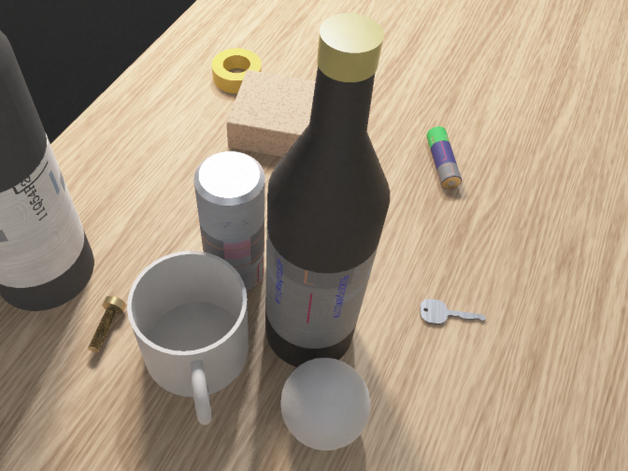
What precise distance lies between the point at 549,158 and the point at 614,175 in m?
0.067

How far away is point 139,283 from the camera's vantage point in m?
0.457

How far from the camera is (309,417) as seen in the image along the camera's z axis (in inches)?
16.85

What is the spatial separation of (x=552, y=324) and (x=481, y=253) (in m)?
0.088

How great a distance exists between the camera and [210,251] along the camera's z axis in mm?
498

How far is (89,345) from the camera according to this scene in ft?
1.615

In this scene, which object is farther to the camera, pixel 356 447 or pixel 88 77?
pixel 88 77

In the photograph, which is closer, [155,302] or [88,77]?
[155,302]

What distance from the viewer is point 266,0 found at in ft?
2.645

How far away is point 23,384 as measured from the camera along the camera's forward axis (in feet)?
1.582

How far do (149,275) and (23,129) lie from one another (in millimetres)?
142

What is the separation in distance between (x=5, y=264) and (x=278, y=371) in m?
0.233

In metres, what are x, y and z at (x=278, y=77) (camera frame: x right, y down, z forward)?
(-0.038, -0.172, 0.664)

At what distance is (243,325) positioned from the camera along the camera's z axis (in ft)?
1.487

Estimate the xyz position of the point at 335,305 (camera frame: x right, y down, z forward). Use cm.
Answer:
(1.4, 4.8, 42.4)

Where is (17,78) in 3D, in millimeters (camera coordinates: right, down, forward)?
(-186, -99, 373)

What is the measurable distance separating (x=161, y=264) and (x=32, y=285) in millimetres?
115

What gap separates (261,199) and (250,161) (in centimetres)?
3.0

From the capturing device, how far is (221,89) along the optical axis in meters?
0.700

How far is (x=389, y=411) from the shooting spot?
1.621ft
